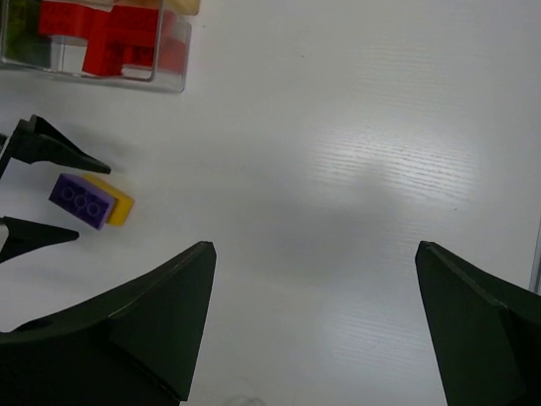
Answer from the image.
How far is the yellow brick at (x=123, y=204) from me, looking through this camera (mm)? The yellow brick at (x=123, y=204) sits about 415mm away.
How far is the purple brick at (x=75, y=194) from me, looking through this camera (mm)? The purple brick at (x=75, y=194) sits about 394mm away.
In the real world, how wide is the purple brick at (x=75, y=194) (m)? Approximately 0.035m.
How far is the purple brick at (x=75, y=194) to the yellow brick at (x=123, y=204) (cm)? My estimate is 4.6cm.
